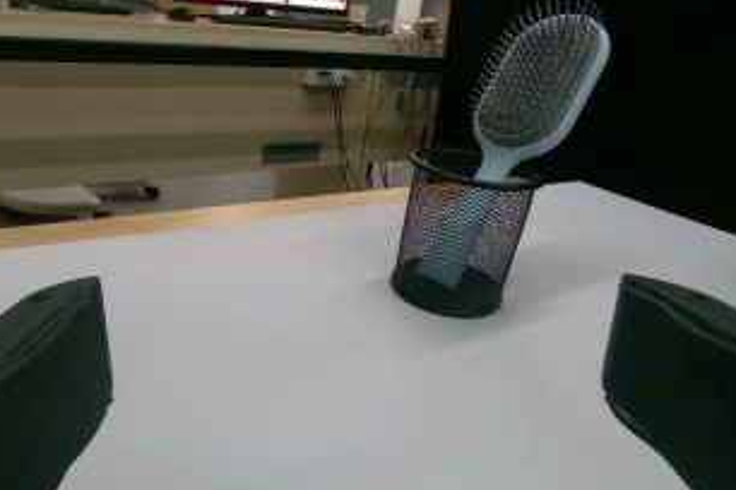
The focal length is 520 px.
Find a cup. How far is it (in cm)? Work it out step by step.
Pixel: (465, 212)
Opposite edges: (406, 217), (516, 250)
Apparent size = √((516 − 406)² + (250 − 217)²) = 115 px
Actual size ≈ 7.7 cm
Depth = focal length × actual size ÷ apparent size = 520 × 7.7 ÷ 115 = 34.8 cm
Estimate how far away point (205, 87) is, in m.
1.459
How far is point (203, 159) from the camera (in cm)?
156.2
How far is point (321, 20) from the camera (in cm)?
182.2
